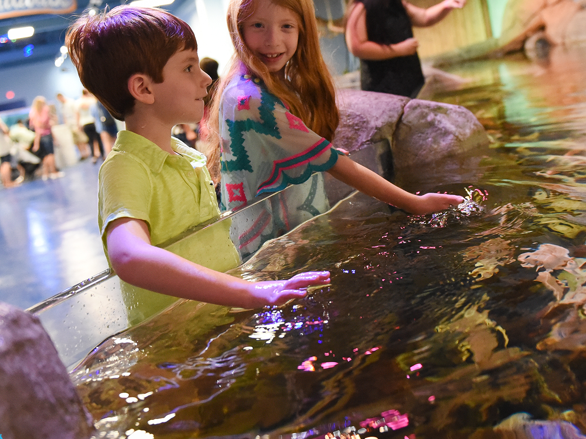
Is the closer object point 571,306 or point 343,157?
point 571,306

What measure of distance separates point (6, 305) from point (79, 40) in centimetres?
78

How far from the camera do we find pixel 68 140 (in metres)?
14.1

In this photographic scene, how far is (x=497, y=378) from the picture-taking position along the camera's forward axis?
0.75 meters

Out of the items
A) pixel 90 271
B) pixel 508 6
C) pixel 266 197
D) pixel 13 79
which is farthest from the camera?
pixel 13 79

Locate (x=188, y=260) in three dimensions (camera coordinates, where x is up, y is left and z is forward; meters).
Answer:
(-0.07, 0.18, 1.02)

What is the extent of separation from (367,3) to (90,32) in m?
2.46

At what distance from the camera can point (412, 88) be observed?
11.9 feet

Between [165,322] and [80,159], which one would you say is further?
[80,159]

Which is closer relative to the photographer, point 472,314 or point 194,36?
point 472,314

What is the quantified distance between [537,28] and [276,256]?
7569 millimetres

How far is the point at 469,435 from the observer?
2.25 ft

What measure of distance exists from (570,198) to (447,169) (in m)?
0.75

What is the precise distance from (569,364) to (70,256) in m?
3.85

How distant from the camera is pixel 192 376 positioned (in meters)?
0.88

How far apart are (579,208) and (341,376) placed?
861mm

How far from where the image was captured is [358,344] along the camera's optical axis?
889 millimetres

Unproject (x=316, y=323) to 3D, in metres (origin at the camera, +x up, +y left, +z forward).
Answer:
(-0.17, -0.04, 0.97)

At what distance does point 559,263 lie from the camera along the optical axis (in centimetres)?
103

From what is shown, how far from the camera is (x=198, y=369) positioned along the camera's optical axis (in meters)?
0.90

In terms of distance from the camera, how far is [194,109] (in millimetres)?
1324

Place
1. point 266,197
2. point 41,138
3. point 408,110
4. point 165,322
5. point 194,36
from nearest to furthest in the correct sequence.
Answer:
1. point 165,322
2. point 194,36
3. point 266,197
4. point 408,110
5. point 41,138

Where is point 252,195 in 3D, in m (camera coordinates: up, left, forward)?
(0.07, 0.12, 1.70)
